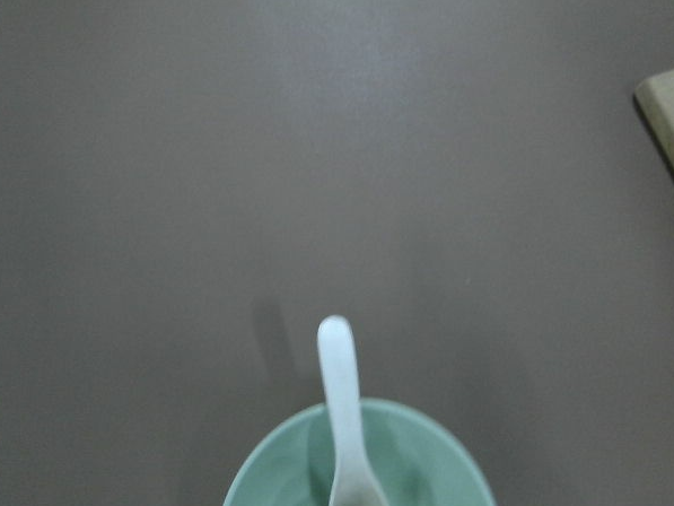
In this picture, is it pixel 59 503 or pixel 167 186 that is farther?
pixel 167 186

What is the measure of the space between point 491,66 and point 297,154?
15.4 cm

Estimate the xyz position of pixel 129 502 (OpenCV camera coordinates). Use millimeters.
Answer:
(-116, 139, 290)

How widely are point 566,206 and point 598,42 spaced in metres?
0.133

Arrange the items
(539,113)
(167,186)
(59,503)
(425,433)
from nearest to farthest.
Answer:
(425,433) < (59,503) < (167,186) < (539,113)

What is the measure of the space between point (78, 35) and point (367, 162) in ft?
0.735

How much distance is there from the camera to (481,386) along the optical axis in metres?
0.314

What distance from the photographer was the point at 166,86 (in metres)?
0.357

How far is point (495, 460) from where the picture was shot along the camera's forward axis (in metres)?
0.304

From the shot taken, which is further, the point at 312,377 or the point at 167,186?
the point at 167,186

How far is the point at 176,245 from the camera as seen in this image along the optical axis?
12.95 inches

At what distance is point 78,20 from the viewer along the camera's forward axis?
36.8 centimetres

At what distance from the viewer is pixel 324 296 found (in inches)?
12.78

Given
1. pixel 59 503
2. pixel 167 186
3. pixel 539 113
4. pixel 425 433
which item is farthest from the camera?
pixel 539 113

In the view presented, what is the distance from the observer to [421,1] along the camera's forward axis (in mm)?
384

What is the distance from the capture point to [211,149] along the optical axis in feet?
1.138

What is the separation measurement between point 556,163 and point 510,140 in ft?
0.110

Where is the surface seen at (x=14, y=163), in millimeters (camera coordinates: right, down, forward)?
(-212, -59, 338)

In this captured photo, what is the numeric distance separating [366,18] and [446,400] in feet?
0.885

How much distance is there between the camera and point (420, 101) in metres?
0.363

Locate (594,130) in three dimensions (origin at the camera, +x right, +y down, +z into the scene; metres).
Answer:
(0.178, -0.085, 0.362)

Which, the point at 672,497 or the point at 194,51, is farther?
the point at 194,51

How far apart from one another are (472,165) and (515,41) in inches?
4.15
